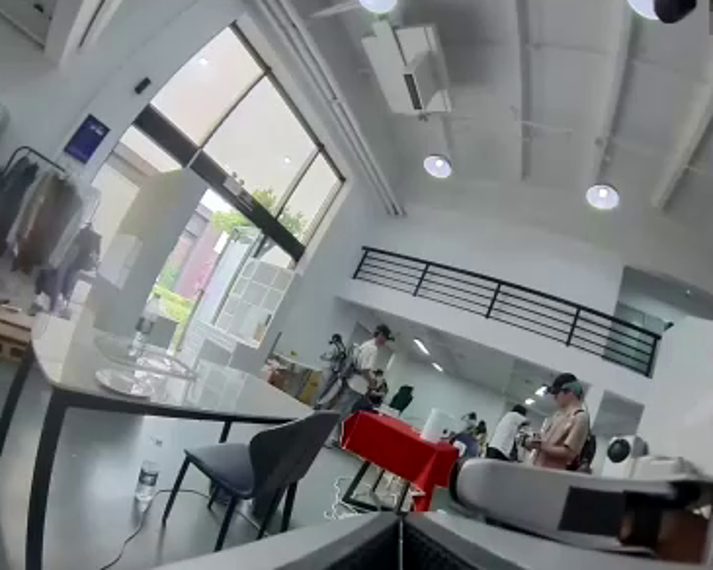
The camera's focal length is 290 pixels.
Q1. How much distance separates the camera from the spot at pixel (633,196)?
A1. 4.307 meters

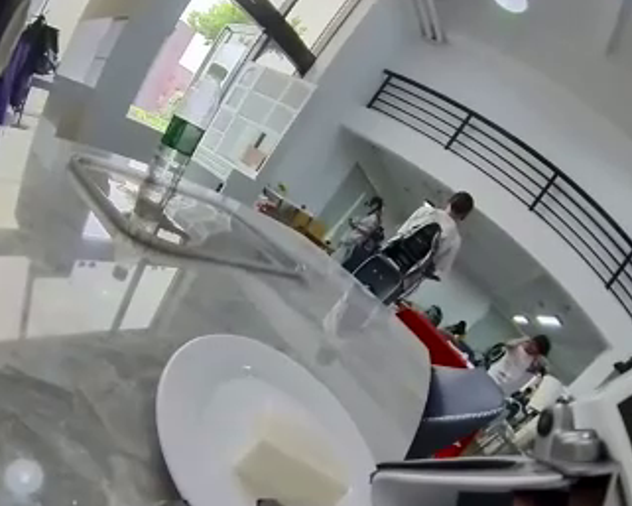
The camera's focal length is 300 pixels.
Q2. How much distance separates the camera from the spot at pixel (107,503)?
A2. 0.056 meters

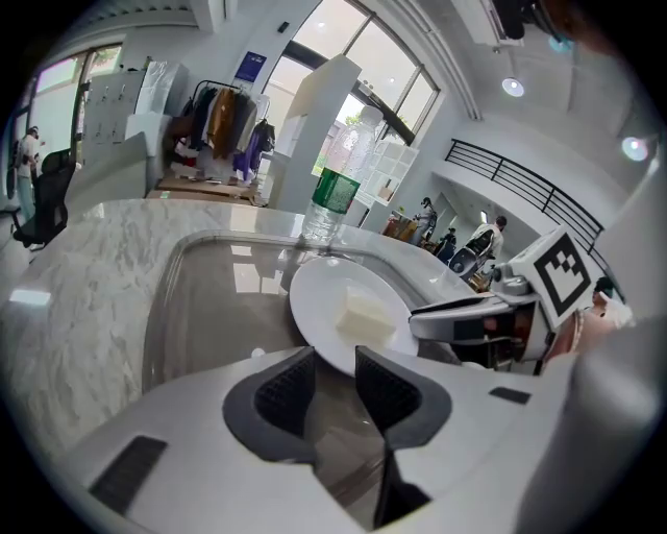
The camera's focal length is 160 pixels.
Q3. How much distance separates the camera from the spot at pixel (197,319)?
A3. 0.090 meters

